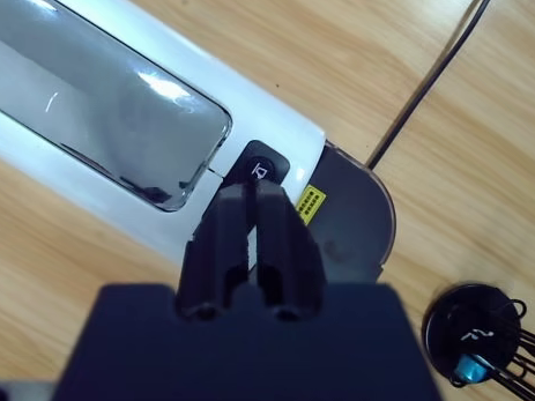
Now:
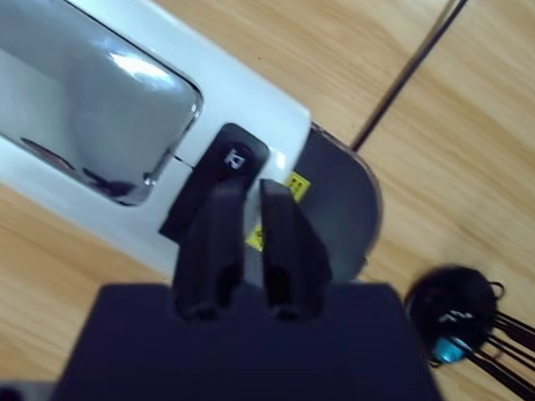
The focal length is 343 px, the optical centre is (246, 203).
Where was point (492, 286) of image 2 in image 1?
[514, 303]
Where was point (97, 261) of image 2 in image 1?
[125, 275]
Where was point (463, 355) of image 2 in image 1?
[487, 374]
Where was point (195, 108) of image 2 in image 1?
[226, 128]
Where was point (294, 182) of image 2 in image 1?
[311, 194]
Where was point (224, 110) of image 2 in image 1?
[250, 130]
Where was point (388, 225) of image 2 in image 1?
[404, 241]
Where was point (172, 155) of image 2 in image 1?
[206, 167]
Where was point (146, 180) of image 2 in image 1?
[183, 189]
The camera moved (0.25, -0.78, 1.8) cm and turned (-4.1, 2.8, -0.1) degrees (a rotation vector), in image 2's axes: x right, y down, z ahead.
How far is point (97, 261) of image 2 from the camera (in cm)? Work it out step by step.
Same point in image 1: (125, 275)
Lens distortion: small
Without the rotation = (125, 275) rotated by (4.1, -2.8, 0.1) degrees = (107, 251)
Parallax in x = 107 - 97 = 10 px
Pixels from centre = 107 - 246 = -139 px
Depth = (focal length * move right - pixels from centre * move ahead) / parallax = (343 * 0.25 - (-139) * 1.8) / 10 = (85.75 - (-250.2)) / 10 = 335.95 / 10 = 33.6 cm
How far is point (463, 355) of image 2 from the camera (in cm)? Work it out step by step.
Same point in image 1: (487, 374)
Lens distortion: small
Without the rotation = (487, 374) rotated by (4.1, -2.8, 0.1) degrees = (456, 340)
Parallax in y = 340 - 355 = -15 px
Pixels from centre = 340 - 203 = 137 px
Depth = (focal length * move down - pixels from centre * move ahead) / parallax = (343 * (-0.78) - 137 * 1.8) / (-15) = (-267.54 - 246.6) / (-15) = -514.14 / (-15) = 34.3 cm
